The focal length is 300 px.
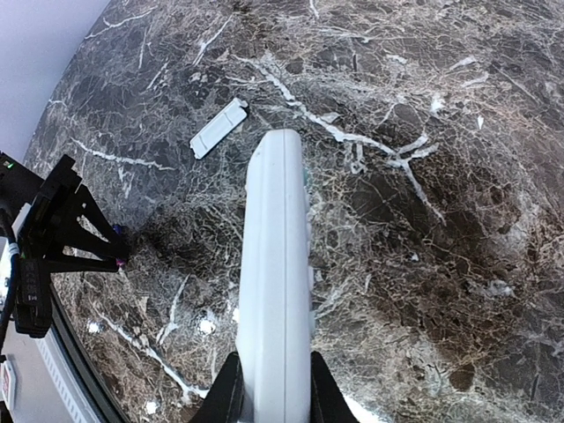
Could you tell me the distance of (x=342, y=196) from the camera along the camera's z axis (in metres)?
0.187

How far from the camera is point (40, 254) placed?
0.643 feet

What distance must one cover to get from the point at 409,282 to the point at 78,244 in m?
0.248

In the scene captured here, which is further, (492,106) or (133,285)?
(133,285)

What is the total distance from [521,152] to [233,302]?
0.217 metres

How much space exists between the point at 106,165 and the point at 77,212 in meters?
0.110

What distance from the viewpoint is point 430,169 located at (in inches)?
6.48

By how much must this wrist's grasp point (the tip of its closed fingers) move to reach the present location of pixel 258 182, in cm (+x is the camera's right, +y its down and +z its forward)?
(-0.5, -6.2, 0.7)

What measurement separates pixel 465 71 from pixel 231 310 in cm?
23.5

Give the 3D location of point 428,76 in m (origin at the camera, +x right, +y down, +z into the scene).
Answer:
(0.106, -0.093, 0.174)

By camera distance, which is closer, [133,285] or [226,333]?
[226,333]

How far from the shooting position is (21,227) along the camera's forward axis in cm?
18.1

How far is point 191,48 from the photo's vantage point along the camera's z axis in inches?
11.51

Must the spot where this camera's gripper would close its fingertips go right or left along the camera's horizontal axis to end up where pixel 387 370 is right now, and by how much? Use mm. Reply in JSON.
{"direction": "right", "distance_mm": 67}

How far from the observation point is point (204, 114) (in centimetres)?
25.8

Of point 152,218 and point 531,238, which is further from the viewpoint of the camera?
point 152,218

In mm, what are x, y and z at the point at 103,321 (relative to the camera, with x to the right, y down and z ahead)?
(-182, 116, 274)

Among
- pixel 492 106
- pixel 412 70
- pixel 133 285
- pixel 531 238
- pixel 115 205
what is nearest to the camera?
pixel 531 238

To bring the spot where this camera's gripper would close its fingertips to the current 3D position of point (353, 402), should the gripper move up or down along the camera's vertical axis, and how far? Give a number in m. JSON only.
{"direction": "down", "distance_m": 0.065}

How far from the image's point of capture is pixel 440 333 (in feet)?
0.473

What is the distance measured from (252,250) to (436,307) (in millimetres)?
123

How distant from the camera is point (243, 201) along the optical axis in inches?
8.66

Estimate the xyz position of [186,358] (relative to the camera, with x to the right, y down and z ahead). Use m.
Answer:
(-0.070, 0.117, 0.217)

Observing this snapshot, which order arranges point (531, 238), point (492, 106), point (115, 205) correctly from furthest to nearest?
1. point (115, 205)
2. point (492, 106)
3. point (531, 238)

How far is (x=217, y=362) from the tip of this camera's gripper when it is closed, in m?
0.133

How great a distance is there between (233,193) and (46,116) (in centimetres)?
57.3

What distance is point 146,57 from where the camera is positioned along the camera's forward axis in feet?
1.100
